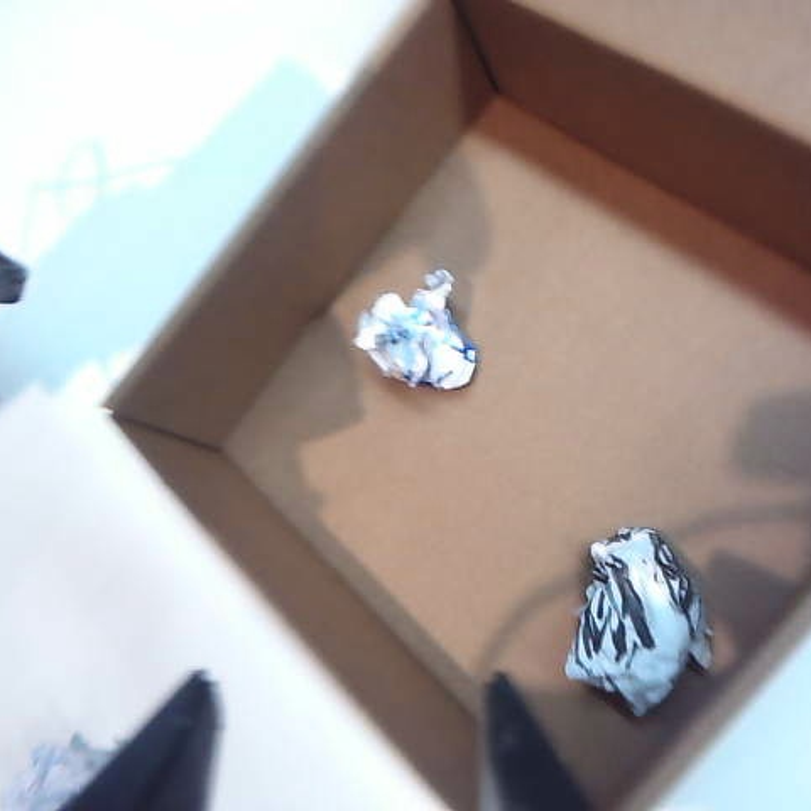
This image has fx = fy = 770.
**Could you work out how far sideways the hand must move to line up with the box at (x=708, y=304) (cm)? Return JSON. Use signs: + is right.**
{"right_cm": 9.8}

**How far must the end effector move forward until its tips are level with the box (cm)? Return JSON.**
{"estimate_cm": 17.3}

